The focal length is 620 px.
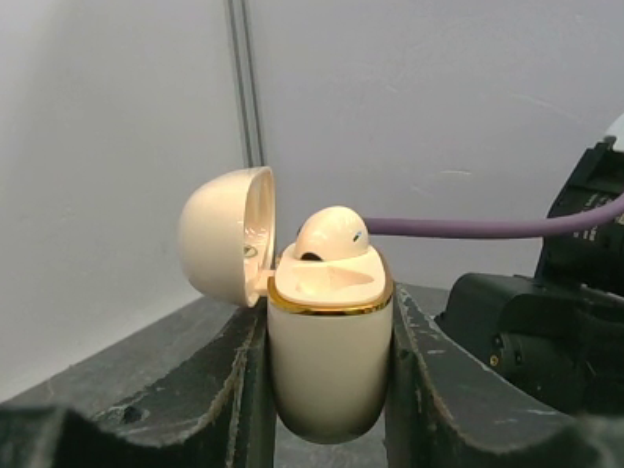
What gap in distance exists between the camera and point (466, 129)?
0.85 metres

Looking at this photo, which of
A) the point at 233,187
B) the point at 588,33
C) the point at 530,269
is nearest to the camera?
the point at 233,187

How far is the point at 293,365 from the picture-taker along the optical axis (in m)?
0.11

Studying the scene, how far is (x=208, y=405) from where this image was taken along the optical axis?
0.08 m

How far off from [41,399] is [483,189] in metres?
0.62

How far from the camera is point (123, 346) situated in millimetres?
819

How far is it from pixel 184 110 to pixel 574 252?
74.5 cm

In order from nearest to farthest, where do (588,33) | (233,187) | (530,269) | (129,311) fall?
(233,187) < (588,33) < (530,269) < (129,311)

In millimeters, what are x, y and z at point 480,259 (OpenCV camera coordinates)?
(243, 37, 879)

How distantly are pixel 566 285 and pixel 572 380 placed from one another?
0.188 feet

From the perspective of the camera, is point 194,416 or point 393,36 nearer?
point 194,416

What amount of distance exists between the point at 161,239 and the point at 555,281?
70.6 cm

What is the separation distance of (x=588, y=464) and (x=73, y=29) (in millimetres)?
852

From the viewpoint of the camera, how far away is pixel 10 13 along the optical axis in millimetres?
711

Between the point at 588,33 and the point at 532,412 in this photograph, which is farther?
the point at 588,33

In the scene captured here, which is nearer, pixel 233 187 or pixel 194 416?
pixel 194 416

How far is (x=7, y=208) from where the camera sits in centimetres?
73.6

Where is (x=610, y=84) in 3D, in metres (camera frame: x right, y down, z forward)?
(0.364, -0.183, 0.728)

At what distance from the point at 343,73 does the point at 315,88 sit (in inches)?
2.31

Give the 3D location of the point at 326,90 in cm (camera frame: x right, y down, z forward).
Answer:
(2.3, -22.5, 96.1)

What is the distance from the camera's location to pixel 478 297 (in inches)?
10.40

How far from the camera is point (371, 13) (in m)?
0.88

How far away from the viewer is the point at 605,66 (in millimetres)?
725
